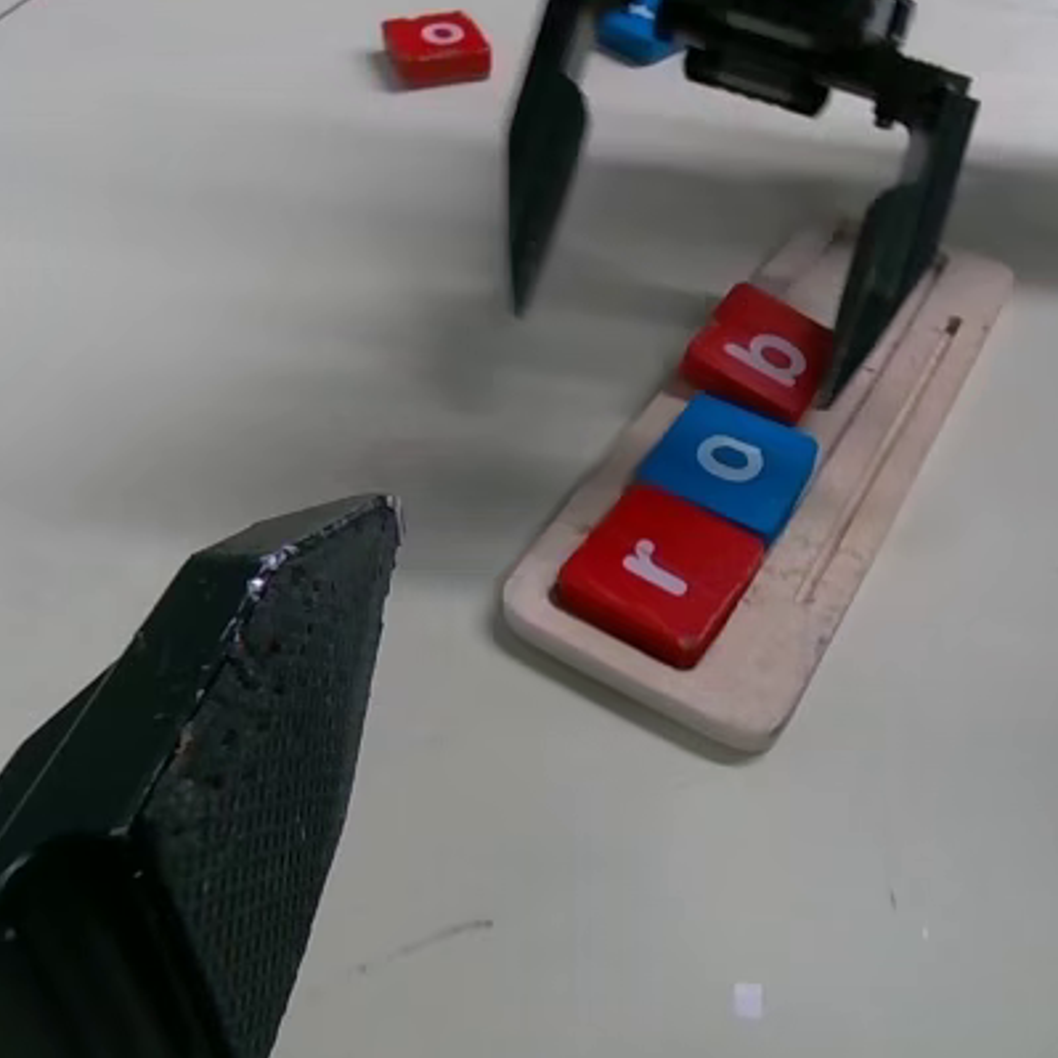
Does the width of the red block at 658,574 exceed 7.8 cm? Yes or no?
No.
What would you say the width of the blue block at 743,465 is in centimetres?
3.2
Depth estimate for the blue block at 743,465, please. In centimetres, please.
22.5
